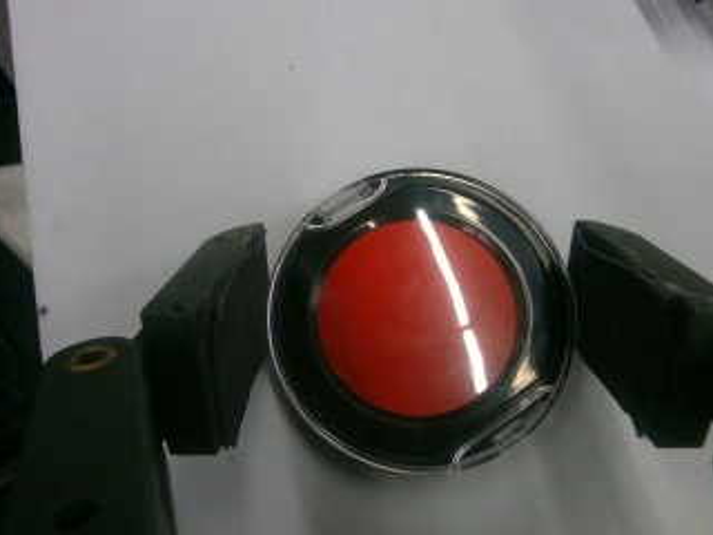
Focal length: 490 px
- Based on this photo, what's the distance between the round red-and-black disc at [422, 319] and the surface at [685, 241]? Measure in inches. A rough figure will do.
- roughly 3 in
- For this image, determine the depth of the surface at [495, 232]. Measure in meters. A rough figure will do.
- Roughly 0.09 m.
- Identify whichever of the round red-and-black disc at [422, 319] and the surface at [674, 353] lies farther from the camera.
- I'd go with the round red-and-black disc at [422, 319].
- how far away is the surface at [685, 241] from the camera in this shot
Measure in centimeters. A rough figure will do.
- About 10 cm from the camera.
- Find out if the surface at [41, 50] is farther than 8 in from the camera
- nope
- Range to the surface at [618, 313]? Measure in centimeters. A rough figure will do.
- 7 cm, roughly.
